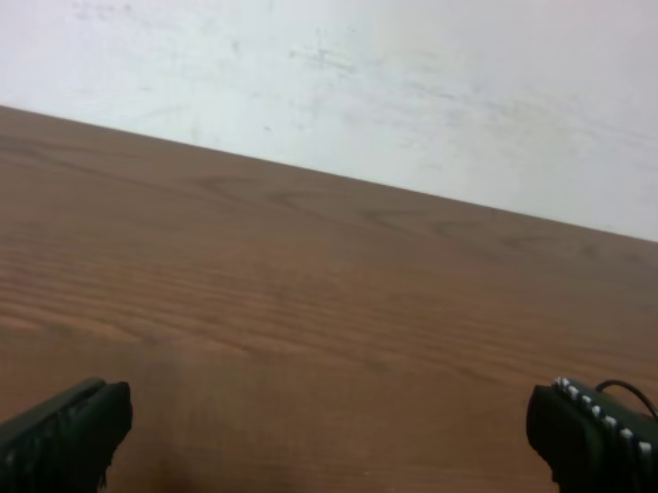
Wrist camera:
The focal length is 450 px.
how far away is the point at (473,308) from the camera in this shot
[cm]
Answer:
43.5 centimetres
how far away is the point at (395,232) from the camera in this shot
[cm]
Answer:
52.3 centimetres
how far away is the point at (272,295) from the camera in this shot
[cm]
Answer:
37.3 centimetres
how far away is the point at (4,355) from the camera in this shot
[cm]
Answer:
26.5 centimetres
